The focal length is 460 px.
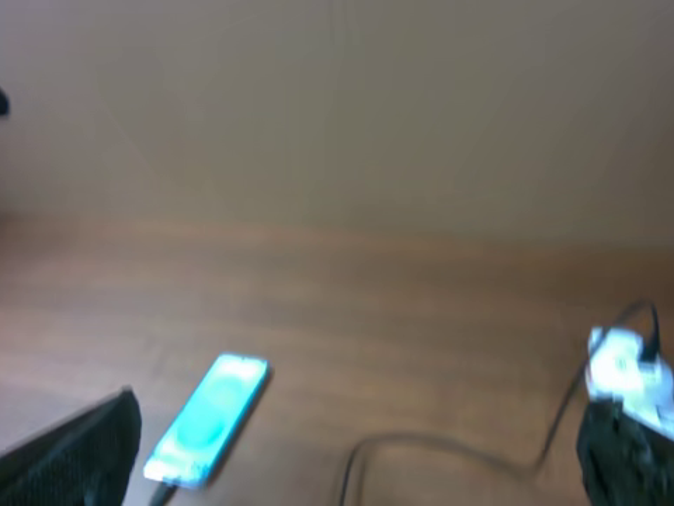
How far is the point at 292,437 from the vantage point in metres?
0.46

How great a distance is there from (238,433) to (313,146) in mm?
427

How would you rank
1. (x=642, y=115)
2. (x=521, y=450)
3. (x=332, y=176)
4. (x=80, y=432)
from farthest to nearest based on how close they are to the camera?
1. (x=332, y=176)
2. (x=642, y=115)
3. (x=521, y=450)
4. (x=80, y=432)

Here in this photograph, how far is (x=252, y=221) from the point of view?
825 millimetres

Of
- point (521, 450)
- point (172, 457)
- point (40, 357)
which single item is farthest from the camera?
point (40, 357)

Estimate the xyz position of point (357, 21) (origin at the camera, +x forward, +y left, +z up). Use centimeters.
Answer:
(59.0, -2.7, 30.1)

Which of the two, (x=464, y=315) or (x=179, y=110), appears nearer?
(x=464, y=315)

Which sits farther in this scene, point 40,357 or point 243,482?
point 40,357

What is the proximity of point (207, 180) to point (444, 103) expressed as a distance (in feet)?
1.39

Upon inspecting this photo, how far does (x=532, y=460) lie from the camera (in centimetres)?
40.9

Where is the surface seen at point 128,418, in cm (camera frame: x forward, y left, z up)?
(9.2, 4.1, -3.3)

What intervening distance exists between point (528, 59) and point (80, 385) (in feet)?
2.22

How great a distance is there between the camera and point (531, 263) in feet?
2.13

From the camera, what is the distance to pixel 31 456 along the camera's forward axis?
68mm

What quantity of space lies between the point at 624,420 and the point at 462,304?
20.87 inches

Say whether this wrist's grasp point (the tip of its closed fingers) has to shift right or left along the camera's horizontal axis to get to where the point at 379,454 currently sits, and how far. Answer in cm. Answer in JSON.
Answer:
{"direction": "right", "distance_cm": 3.7}

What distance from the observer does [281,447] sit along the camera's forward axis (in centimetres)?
45.1

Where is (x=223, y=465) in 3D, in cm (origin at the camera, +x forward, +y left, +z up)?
(44.2, 10.8, -20.4)

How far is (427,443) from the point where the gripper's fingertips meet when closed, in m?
0.38

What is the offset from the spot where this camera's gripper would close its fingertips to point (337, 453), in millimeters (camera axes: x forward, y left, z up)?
(345, 4, -158)

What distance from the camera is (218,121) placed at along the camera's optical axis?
28.67 inches

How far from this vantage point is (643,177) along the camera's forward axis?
1.972 feet

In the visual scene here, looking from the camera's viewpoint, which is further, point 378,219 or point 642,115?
point 378,219

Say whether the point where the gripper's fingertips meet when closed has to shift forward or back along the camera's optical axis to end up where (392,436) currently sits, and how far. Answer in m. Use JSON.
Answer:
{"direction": "forward", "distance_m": 0.352}

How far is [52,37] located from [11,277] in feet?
1.28

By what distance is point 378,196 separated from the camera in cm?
72.7

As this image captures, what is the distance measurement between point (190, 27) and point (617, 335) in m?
0.68
